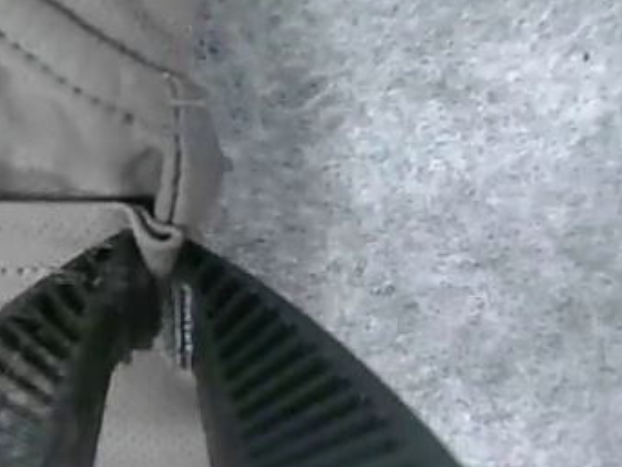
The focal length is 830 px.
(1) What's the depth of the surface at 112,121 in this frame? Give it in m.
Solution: around 0.129 meters
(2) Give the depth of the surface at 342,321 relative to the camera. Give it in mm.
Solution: around 165 millimeters
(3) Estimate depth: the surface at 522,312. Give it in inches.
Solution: around 6.5 inches
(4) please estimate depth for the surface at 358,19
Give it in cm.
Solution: around 13.0 centimeters
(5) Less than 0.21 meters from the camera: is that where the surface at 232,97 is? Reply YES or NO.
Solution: YES
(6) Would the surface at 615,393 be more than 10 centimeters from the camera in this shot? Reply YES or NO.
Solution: YES
